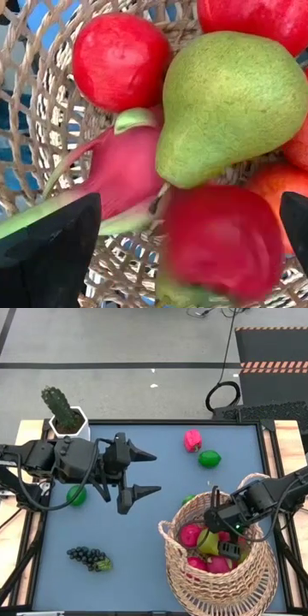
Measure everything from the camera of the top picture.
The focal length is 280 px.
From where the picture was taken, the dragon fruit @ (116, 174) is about 18.1 cm away.
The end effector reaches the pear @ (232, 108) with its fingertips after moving 2.3 cm right, 3.0 cm up and 3.8 cm forward.
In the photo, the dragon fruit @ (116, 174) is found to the left of the gripper.
